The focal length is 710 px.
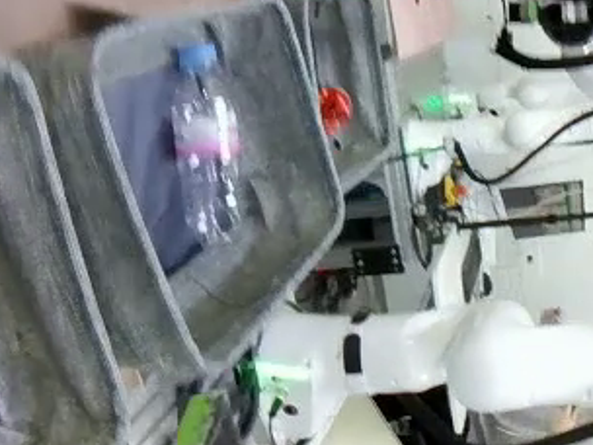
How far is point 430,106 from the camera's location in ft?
7.700

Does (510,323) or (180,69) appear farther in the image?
(510,323)

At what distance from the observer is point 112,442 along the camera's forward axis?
1.240ft

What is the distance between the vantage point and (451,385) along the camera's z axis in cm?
88.5

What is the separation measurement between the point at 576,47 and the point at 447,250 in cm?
152.6

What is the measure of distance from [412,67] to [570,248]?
1770mm

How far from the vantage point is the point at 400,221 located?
2003 mm

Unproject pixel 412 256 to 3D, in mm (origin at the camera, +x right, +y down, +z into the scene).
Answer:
(338, 101, 2045)

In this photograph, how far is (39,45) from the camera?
0.451m

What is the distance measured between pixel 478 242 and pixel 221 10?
2.354 meters

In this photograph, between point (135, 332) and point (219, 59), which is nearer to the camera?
point (135, 332)

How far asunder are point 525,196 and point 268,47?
2.431 metres

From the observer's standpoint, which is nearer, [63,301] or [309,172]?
[63,301]

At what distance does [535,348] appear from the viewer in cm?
84.0

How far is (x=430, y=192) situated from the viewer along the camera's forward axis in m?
2.183

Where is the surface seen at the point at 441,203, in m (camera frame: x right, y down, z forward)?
(0.471, -0.060, 2.262)

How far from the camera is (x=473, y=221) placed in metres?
2.541

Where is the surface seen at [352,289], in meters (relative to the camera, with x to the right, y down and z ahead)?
(0.175, 0.214, 2.236)

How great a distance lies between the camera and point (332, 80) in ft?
3.130

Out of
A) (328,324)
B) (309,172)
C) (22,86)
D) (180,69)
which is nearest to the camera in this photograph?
(22,86)

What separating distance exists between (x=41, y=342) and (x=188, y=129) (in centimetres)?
25.5

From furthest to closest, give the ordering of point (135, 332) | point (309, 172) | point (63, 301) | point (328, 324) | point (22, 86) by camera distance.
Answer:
point (328, 324)
point (309, 172)
point (135, 332)
point (63, 301)
point (22, 86)

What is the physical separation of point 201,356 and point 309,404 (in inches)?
22.26
